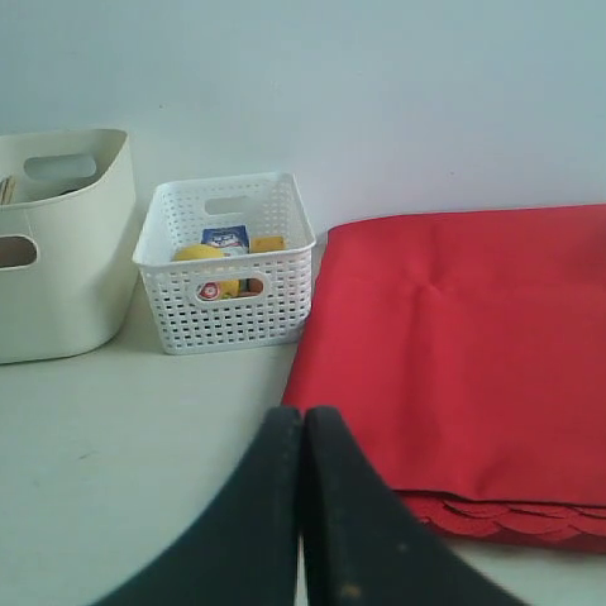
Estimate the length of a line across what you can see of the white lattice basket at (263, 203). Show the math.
Real span ≈ 13.2 cm
Edges: (140, 271), (310, 256)
Span in pixels = √((310 - 140)² + (271 - 256)²) = 171 px
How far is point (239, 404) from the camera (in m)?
0.453
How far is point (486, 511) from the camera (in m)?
0.348
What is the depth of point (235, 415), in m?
0.442
